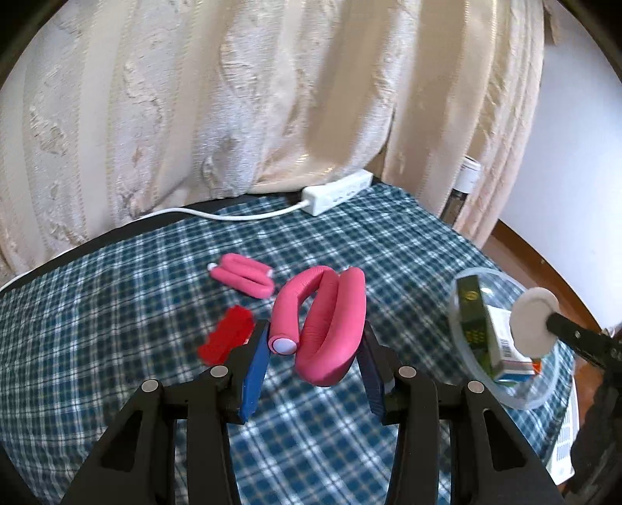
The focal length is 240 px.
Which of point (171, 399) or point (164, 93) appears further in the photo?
point (164, 93)

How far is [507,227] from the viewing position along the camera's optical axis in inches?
74.89

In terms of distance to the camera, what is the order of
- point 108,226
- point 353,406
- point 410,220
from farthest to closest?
point 410,220
point 108,226
point 353,406

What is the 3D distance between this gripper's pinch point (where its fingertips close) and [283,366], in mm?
106

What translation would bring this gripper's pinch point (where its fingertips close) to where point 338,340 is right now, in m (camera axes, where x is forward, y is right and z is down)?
(-0.035, 0.011, -0.003)

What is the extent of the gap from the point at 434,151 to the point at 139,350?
68.1 centimetres

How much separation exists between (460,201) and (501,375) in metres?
0.60

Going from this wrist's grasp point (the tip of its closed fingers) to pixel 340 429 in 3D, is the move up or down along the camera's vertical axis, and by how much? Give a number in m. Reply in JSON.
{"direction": "down", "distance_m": 0.109}

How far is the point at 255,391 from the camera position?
0.08 metres

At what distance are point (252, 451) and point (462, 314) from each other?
23.8cm

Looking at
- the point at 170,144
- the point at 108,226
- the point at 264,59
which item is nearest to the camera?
the point at 264,59

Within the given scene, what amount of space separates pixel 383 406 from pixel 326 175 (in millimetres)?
368

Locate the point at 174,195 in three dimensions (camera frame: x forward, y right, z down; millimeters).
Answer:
(354, -237, -117)

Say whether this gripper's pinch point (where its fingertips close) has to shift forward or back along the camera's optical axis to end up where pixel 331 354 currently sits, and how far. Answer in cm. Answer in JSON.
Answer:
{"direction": "back", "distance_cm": 3.9}

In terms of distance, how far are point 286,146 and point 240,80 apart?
7.65 inches

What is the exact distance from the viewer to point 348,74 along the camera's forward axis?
308 millimetres

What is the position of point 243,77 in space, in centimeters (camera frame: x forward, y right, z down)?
(21.7, -8.3, -22.5)

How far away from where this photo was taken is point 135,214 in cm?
33.0

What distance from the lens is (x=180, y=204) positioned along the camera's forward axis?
0.37 metres

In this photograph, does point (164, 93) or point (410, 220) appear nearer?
point (164, 93)

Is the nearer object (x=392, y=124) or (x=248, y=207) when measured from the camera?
(x=248, y=207)

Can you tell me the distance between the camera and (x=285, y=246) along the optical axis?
0.34m

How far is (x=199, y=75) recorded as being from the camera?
8.26 inches

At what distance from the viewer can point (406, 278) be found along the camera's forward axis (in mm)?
314

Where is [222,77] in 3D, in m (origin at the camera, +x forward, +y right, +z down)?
(0.207, -0.106, -0.221)

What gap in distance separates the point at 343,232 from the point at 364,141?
6.07 inches

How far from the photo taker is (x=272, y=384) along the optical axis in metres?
0.20
